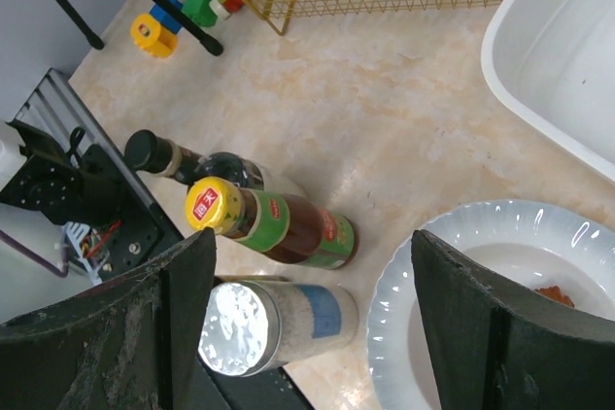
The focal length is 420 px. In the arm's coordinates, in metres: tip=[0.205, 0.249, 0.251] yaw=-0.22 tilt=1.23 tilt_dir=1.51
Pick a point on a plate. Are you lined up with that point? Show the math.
Plate: at (536, 242)
Going straight down, the gripper lands at: (432, 287)
Gap right in the image ~ 0.083 m
Gap up in the image ~ 0.027 m
Image right, in the arm's axes = (cos(yaw), sin(yaw)) = (cos(-0.22), sin(-0.22)) = (0.976, -0.218)
Image up, in the arm's axes = (-sin(yaw), cos(yaw)) = (0.218, 0.976)
Move = gap right * image right + gap up * image up = 0.083 * (0.976, -0.218) + 0.027 * (0.218, 0.976) = (0.087, 0.008) m
Target = tip + move = (0.205, 0.249) + (0.087, 0.008) = (0.292, 0.257) m
Length of the move = sqrt(0.087**2 + 0.008**2) = 0.087 m
Lined up (within 0.02 m)? 0.087 >= 0.02, so no
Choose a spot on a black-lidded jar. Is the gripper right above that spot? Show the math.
Black-lidded jar: at (155, 154)
Going straight down, the gripper lands at: (432, 287)
Gap right in the image ~ -0.230 m
Gap up in the image ~ 0.121 m
Image right, in the arm's axes = (cos(yaw), sin(yaw)) = (cos(-0.22), sin(-0.22)) = (0.976, -0.218)
Image up, in the arm's axes = (-sin(yaw), cos(yaw)) = (0.218, 0.976)
Move = gap right * image right + gap up * image up = -0.230 * (0.976, -0.218) + 0.121 * (0.218, 0.976) = (-0.198, 0.168) m
Target = tip + move = (0.205, 0.249) + (-0.198, 0.168) = (0.007, 0.417) m
Length of the move = sqrt((-0.198)**2 + 0.168**2) = 0.260 m
Lined up (within 0.02 m)? 0.260 >= 0.02, so no
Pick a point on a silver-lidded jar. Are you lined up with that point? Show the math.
Silver-lidded jar: at (276, 324)
Going straight down, the gripper lands at: (432, 287)
Gap right in the image ~ -0.073 m
Gap up in the image ~ -0.029 m
Image right, in the arm's axes = (cos(yaw), sin(yaw)) = (cos(-0.22), sin(-0.22)) = (0.976, -0.218)
Image up, in the arm's axes = (-sin(yaw), cos(yaw)) = (0.218, 0.976)
Move = gap right * image right + gap up * image up = -0.073 * (0.976, -0.218) + (-0.029) * (0.218, 0.976) = (-0.078, -0.012) m
Target = tip + move = (0.205, 0.249) + (-0.078, -0.012) = (0.127, 0.237) m
Length of the move = sqrt((-0.078)**2 + (-0.012)**2) = 0.079 m
Lined up (within 0.02 m)? 0.079 >= 0.02, so no
